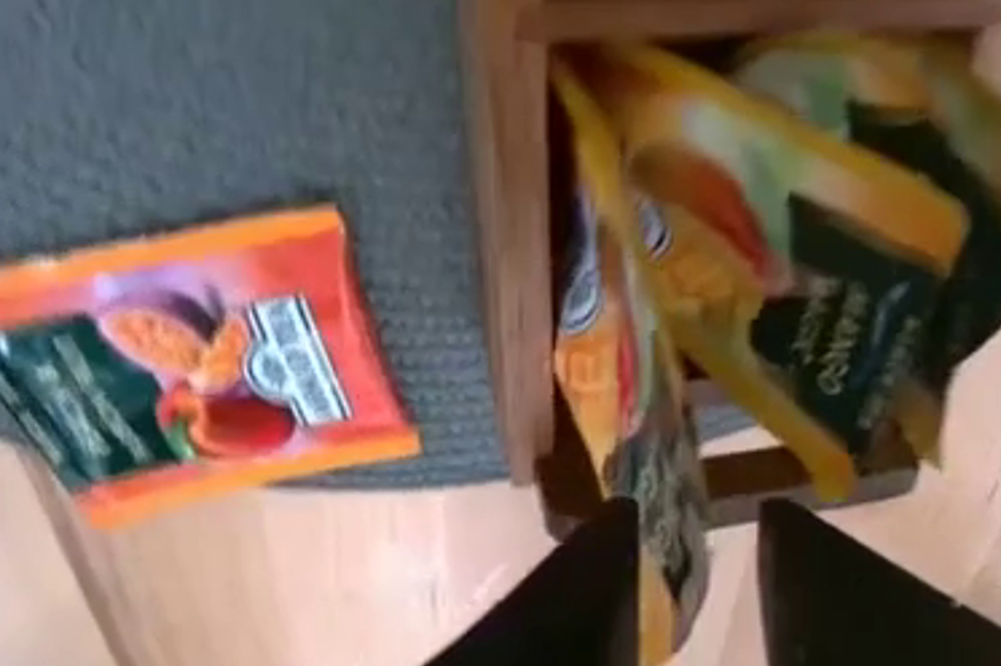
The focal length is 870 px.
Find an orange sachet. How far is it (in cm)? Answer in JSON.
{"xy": [175, 358], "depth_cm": 17.6}
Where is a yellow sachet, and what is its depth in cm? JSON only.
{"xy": [658, 533], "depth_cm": 11.5}
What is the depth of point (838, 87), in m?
0.12
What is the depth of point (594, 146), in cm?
11.6
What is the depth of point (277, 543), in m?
0.22
